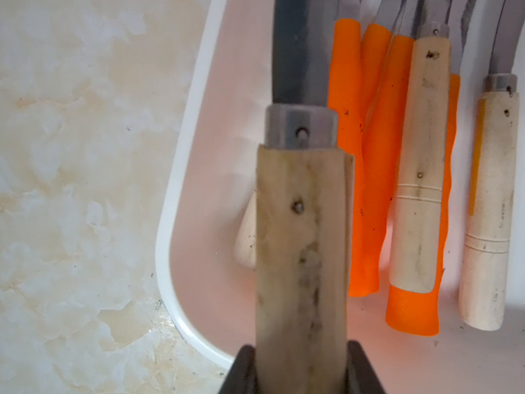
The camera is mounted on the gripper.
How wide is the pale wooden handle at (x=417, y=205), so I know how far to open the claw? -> 23 mm
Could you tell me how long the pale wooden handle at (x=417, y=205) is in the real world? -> 129 mm
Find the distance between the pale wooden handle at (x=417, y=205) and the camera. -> 173 mm
